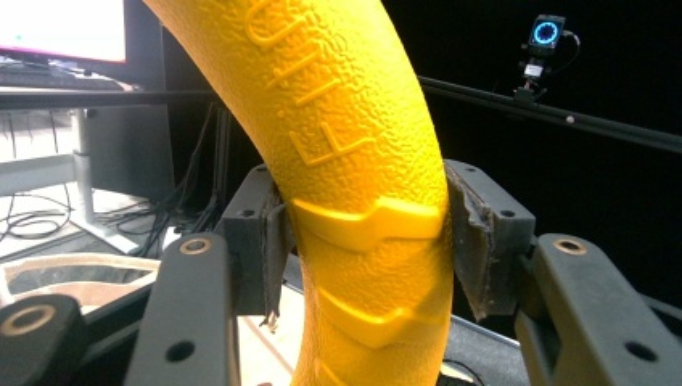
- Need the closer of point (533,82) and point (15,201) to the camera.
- point (533,82)
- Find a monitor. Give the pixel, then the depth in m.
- (63,31), 1.45 m
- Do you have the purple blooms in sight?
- no
